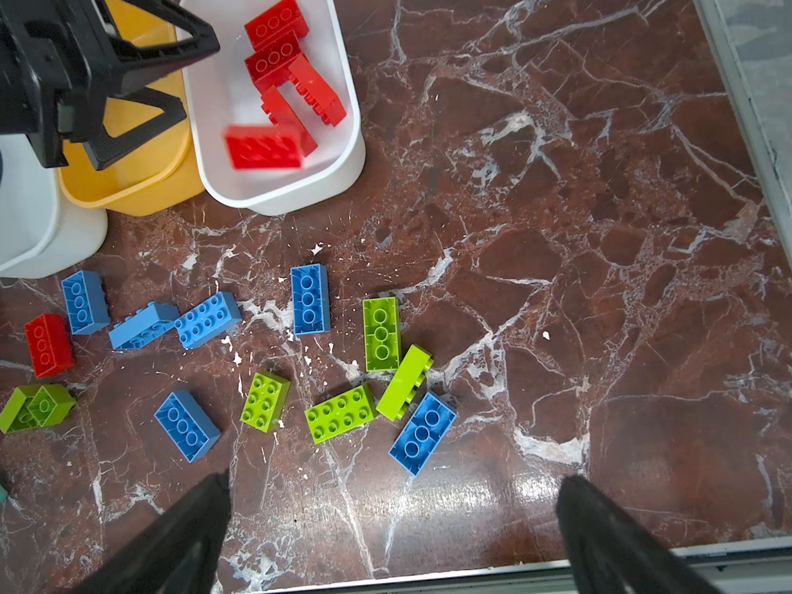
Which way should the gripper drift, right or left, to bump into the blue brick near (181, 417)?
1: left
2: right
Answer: 1
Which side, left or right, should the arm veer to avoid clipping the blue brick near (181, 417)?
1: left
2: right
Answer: 2
